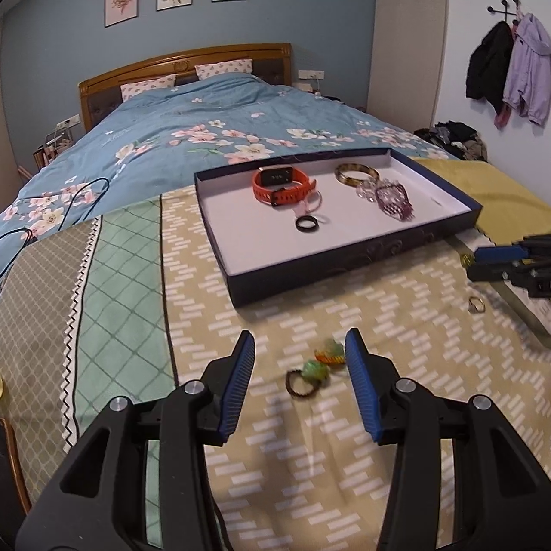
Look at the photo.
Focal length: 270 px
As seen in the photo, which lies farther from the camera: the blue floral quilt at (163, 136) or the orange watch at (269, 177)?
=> Between the blue floral quilt at (163, 136) and the orange watch at (269, 177), the object deeper in the scene is the blue floral quilt.
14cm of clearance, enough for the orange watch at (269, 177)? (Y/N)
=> Y.
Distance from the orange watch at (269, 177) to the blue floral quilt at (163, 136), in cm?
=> The vector from the blue floral quilt at (163, 136) to the orange watch at (269, 177) has a length of 56.7cm.
